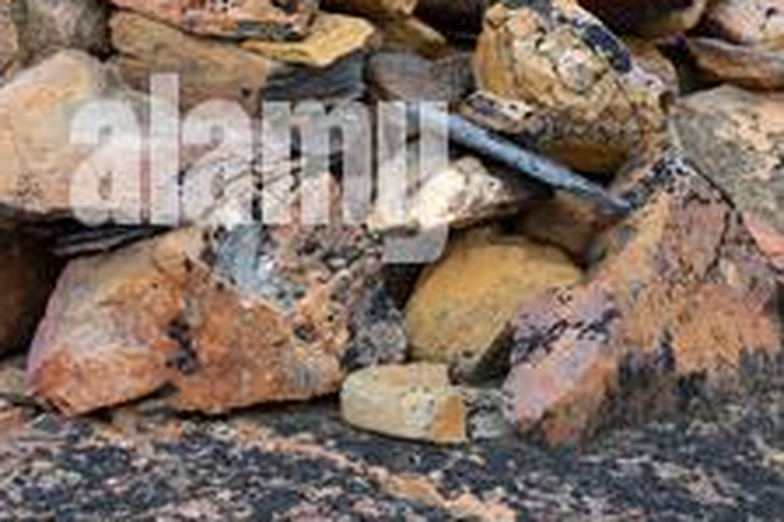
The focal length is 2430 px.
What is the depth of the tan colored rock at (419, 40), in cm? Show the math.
Endpoints: (381, 29), (450, 46)
True span ≈ 22.7 cm
Span in the image = √((450 − 381)² + (46 − 29)²) = 71 px
Distance = focal length × true span ÷ span in the image = 2430 × 22.7 ÷ 71 = 776.9 cm
